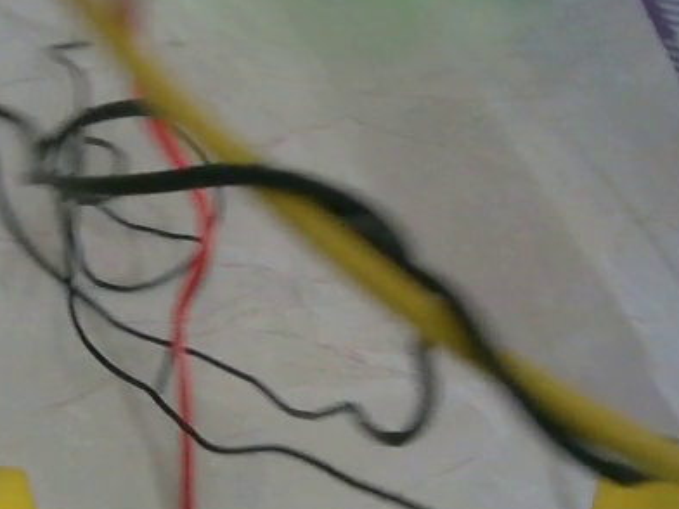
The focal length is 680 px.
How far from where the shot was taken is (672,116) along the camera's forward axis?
1.776ft

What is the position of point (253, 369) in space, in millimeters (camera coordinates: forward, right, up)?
(228, -29, -39)

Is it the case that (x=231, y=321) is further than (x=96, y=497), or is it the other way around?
(x=231, y=321)

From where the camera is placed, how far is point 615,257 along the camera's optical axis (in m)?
0.404

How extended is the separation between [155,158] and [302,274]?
0.224 ft

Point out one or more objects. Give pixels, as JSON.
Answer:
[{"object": "yellow cable", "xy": [336, 234]}]

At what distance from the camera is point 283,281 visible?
249mm

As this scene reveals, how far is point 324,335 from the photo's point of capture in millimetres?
252

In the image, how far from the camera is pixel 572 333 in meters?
0.349

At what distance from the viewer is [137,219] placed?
0.221 m

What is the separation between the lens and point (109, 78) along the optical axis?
234 mm

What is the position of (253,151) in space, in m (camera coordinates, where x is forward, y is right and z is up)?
(0.263, -0.033, 0.040)

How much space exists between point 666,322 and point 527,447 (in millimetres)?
167

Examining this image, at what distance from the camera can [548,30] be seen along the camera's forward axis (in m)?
0.459

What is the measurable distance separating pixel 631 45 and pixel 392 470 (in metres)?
0.435

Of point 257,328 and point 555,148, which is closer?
point 257,328

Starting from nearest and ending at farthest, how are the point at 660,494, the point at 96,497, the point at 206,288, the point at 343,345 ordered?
1. the point at 660,494
2. the point at 96,497
3. the point at 206,288
4. the point at 343,345

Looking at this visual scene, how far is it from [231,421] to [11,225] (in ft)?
0.295
